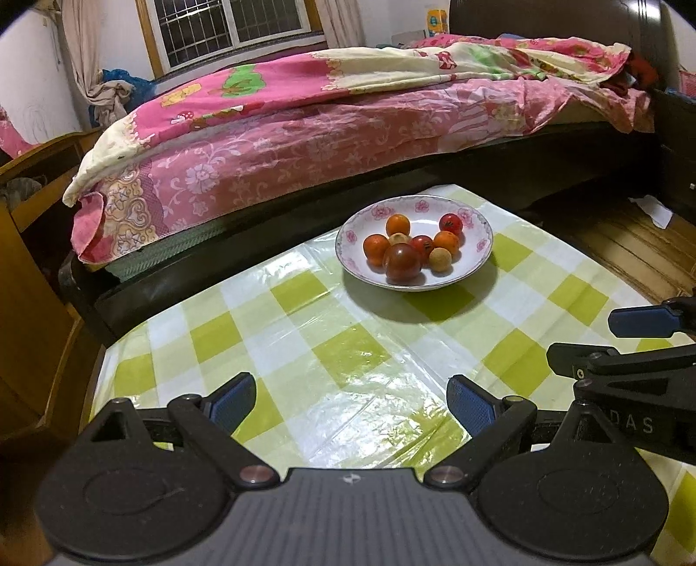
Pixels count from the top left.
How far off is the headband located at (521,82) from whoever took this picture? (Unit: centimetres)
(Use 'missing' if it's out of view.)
missing
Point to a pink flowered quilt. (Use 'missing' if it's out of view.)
(304,130)
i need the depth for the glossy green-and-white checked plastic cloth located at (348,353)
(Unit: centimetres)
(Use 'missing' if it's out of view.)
30.0 centimeters
